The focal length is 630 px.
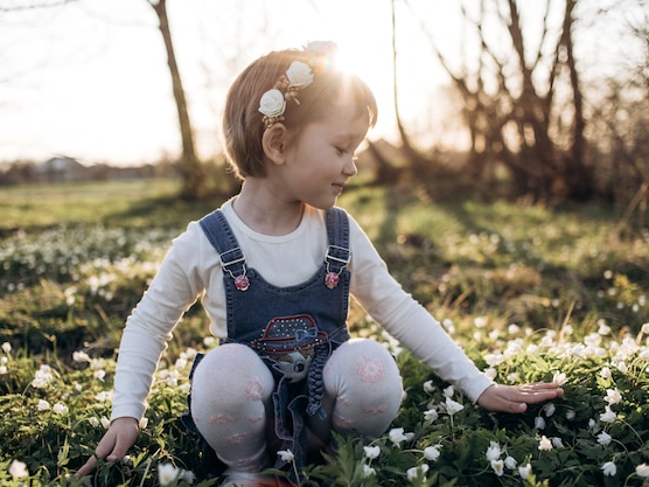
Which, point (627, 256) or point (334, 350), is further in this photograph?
point (627, 256)

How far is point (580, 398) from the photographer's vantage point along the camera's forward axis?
2134 millimetres

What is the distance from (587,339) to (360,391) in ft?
3.59

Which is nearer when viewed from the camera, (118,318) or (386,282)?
(386,282)

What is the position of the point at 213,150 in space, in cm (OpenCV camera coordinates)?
(-273, -229, 1535)

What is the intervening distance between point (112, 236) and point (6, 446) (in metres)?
6.05

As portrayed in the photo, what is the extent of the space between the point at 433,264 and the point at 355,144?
12.0ft

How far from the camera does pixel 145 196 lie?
55.8 ft

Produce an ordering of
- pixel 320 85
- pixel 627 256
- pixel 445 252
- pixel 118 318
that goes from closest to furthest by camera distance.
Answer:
pixel 320 85
pixel 118 318
pixel 627 256
pixel 445 252

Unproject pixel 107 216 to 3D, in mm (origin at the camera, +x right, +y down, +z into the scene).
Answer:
(-4216, -523, 12220)

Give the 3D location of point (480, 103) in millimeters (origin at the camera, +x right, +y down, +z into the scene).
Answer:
(2402, -2159, 9618)

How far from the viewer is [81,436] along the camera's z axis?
2.19 metres

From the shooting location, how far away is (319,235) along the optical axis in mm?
2364

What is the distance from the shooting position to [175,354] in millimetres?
3361

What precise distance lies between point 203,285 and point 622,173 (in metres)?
6.93

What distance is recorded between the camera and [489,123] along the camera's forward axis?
10.1 m

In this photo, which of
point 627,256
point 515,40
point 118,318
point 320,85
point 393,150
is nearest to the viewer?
point 320,85

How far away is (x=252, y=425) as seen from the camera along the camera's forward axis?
1.97 meters

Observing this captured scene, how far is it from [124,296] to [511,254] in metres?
3.60

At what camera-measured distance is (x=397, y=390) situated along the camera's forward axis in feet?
6.78

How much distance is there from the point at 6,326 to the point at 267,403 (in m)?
2.29

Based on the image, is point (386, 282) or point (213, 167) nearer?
point (386, 282)

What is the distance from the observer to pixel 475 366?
2547 mm
